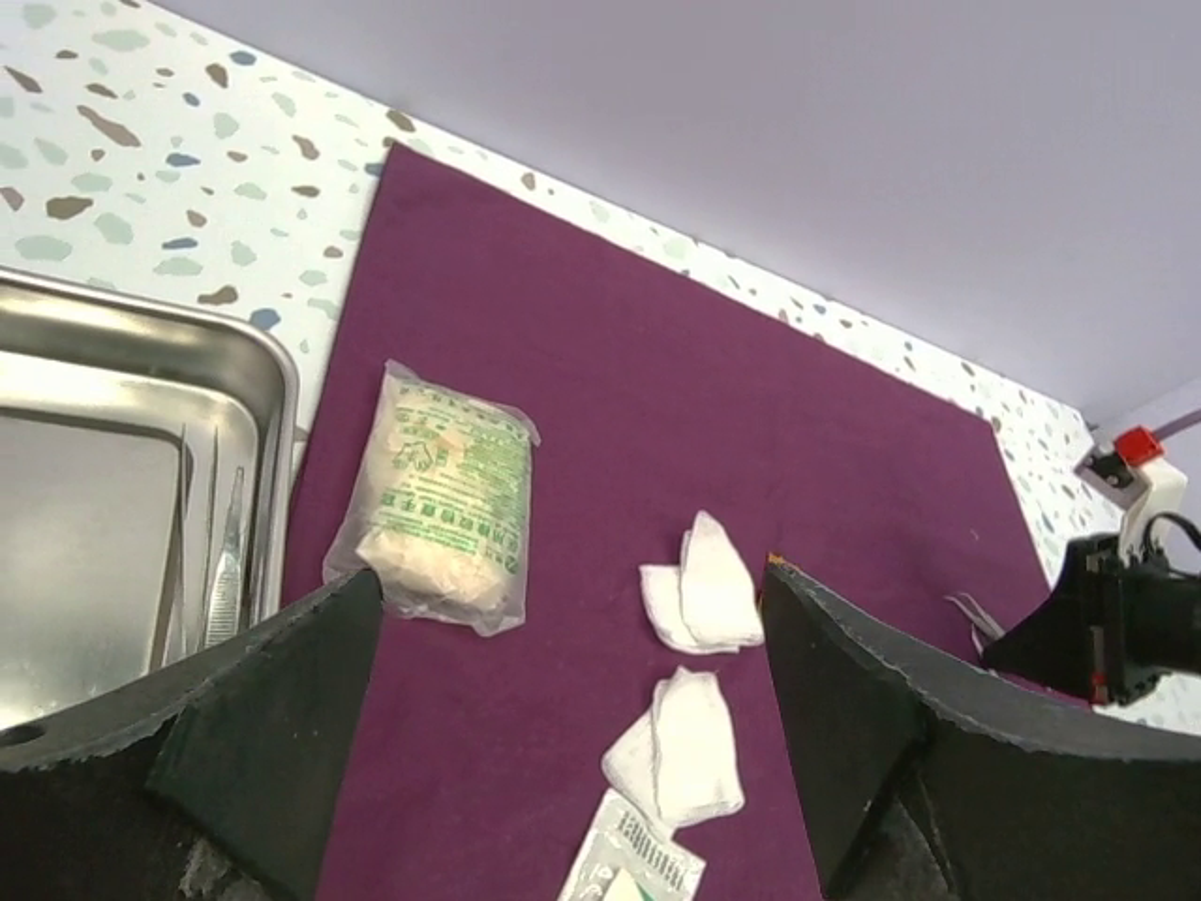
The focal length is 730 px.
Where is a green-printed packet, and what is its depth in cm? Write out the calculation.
Position in the image: (441, 500)
Edge pixels: (357, 475), (527, 529)
Size in the image = sqrt((527 - 357)^2 + (529 - 475)^2) = 178 px
True size ≈ 8.2 cm
Distance = focal length * true size / size in the image = 730 * 8.2 / 178 = 33.6 cm
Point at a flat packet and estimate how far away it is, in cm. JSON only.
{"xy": [629, 868], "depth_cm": 31.3}
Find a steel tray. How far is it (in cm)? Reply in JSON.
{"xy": [169, 338], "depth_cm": 29.9}
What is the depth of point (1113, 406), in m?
0.880
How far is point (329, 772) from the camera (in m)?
0.118
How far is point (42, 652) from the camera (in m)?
0.249
